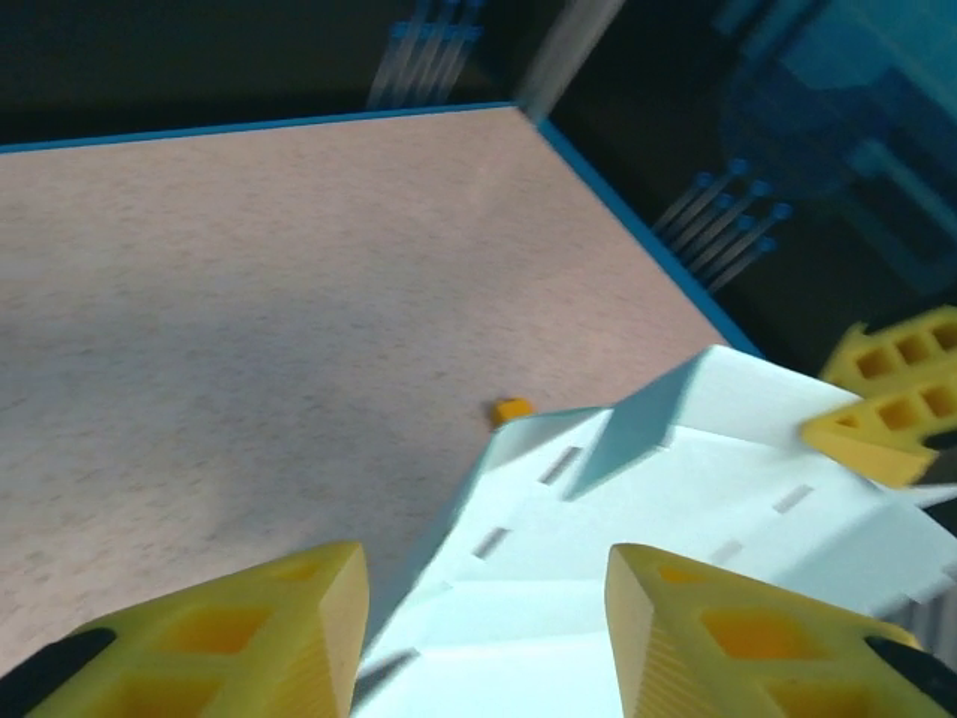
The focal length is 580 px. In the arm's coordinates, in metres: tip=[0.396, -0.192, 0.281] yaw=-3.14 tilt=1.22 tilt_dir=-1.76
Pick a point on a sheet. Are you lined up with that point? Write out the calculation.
Sheet: at (628, 524)
Going straight down, the gripper lands: below the image
Gap right in the image ~ 0.106 m
Gap up in the image ~ 0.064 m
Image right, in the arm's axes = (cos(yaw), sin(yaw)) = (cos(-3.14), sin(-3.14)) = (-1.000, -0.002)
Image up, in the arm's axes = (-sin(yaw), cos(yaw)) = (0.002, -1.000)
Move = gap right * image right + gap up * image up = 0.106 * (-1.000, -0.002) + 0.064 * (0.002, -1.000) = (-0.106, -0.064) m
Target = tip + move = (0.396, -0.192) + (-0.106, -0.064) = (0.290, -0.256) m
Distance to move = sqrt((-0.106)**2 + (-0.064)**2) = 0.124 m
Lined up (within 0.02 m)? 0.124 >= 0.02, so no
